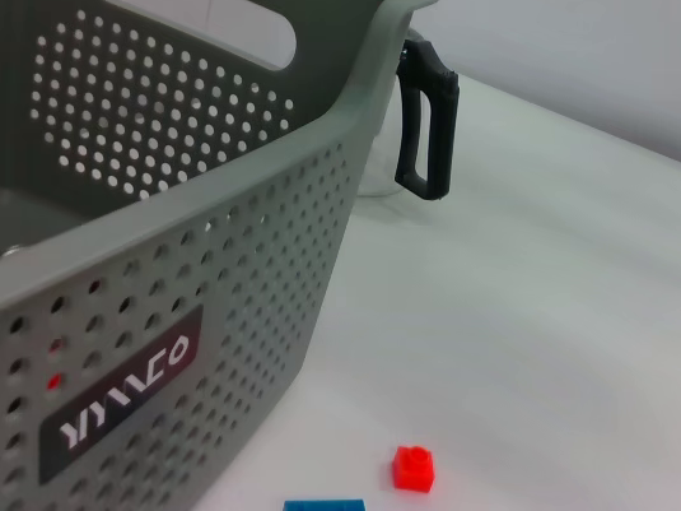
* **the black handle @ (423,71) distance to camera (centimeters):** 52
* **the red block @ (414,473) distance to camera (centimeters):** 33
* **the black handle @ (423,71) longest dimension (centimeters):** 11
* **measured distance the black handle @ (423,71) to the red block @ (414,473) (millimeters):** 276
